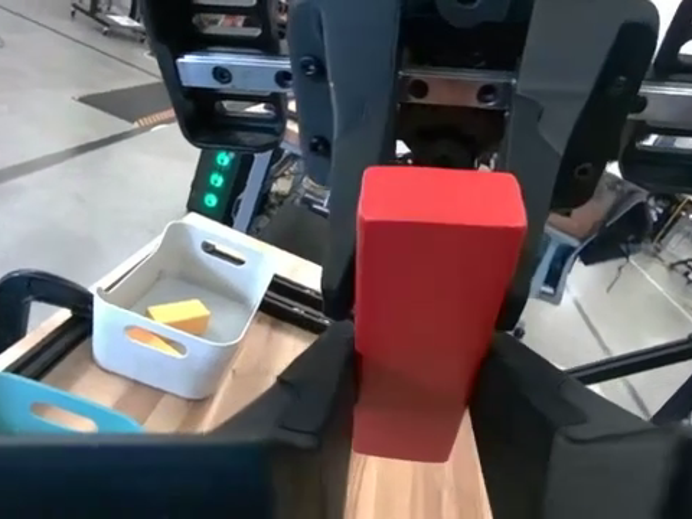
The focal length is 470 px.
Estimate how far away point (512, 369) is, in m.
0.080
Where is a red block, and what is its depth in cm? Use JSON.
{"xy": [443, 224], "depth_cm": 7.1}
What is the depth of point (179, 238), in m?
0.566
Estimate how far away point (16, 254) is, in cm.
167.8
